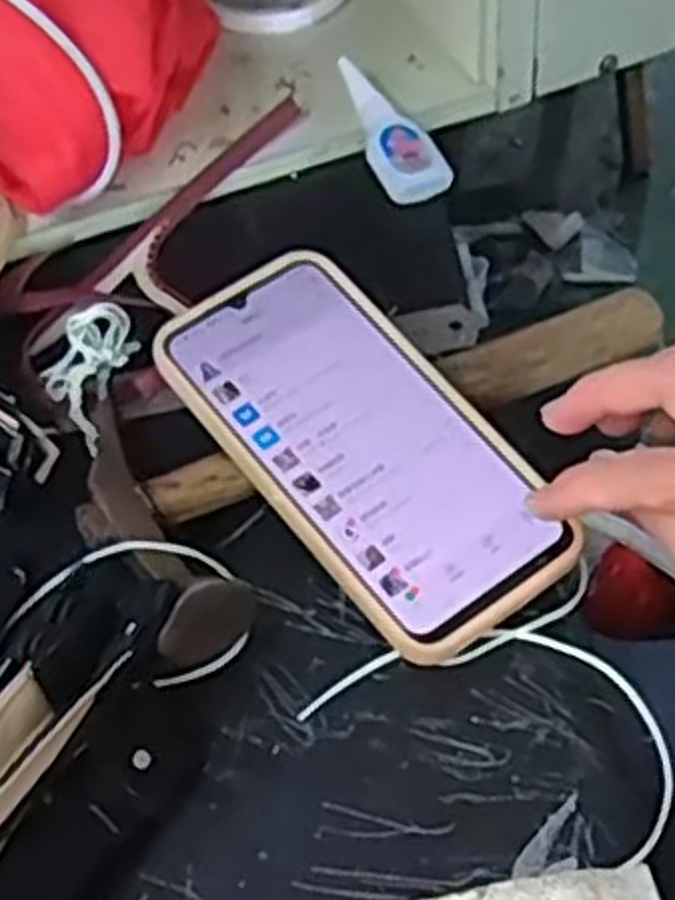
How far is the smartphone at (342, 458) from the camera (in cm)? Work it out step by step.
Opposite edges: (230, 285), (515, 615)
Physical span across the line of sight ≈ 15.5 cm
Span in the image = √((515 − 230)² + (615 − 285)²) = 436 px
Focal length ≈ 1160 px
Depth = focal length × physical span / span in the image = 1160 × 15.5 / 436 = 41.2 cm
